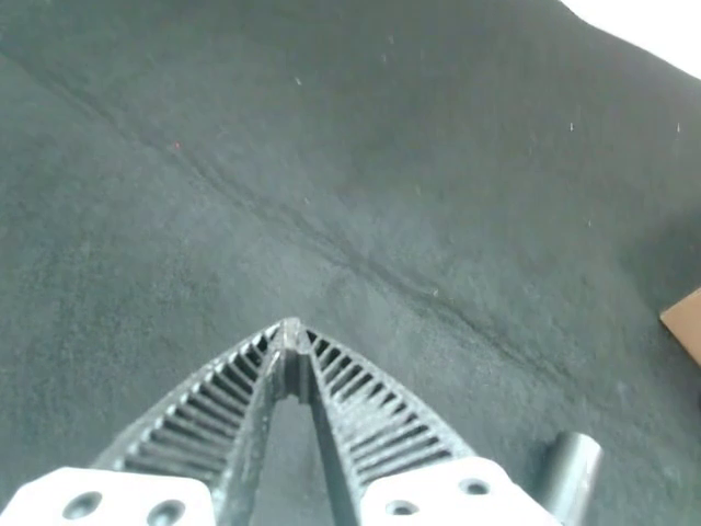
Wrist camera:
**Question:** Kindly provide the distance between the spot at x=161, y=392 and the spot at x=598, y=393. Measure in millimeters. No need to be exact. Return JSON.
**Answer:** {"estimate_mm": 174}

**Question:** How much extra depth does the spot at x=346, y=206 have over the spot at x=161, y=392 in millimeters? No need to be exact. Return JSON.
**Answer:** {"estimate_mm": 63}

**Question:** what is distance of the spot at x=553, y=433 to the camera
Measure in millimeters. No need to be exact. Return JSON.
**Answer:** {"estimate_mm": 195}

